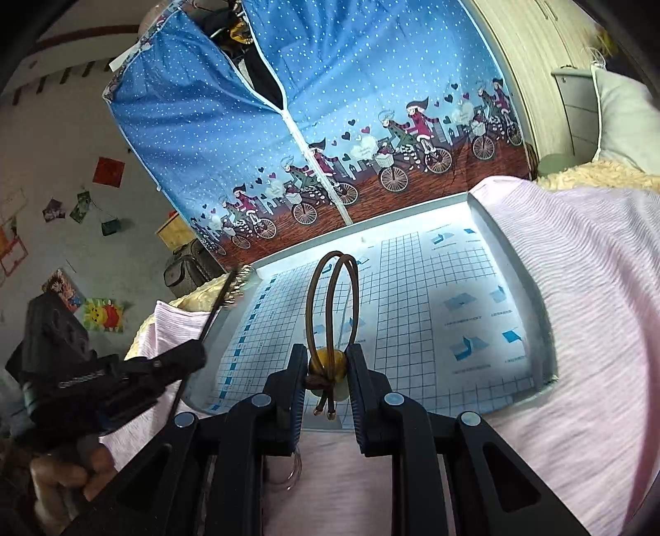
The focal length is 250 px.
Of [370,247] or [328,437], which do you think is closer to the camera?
[328,437]

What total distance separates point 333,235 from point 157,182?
45.67 inches

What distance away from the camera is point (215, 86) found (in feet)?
2.110

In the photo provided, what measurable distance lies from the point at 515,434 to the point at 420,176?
832 mm

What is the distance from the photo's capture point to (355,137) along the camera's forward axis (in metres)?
0.713

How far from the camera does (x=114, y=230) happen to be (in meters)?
1.596

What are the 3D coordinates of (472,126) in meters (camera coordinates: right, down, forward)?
(0.479, -0.527, 0.604)

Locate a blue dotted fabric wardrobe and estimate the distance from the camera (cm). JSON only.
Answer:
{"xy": [363, 83], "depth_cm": 58.5}

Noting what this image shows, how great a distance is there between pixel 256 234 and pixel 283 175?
0.311 meters

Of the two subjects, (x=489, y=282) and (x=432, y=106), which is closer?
(x=489, y=282)

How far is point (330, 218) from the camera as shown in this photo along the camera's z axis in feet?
3.137

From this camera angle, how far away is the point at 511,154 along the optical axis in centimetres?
64.1

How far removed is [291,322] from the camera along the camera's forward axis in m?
0.291

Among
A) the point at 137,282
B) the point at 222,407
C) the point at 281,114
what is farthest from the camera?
the point at 137,282

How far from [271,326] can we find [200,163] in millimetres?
937

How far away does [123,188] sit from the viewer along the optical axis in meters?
1.725

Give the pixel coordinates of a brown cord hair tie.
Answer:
[328,297]

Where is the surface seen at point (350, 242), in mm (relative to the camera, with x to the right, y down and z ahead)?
(32, -61, 337)

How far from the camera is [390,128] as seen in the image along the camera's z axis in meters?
0.668
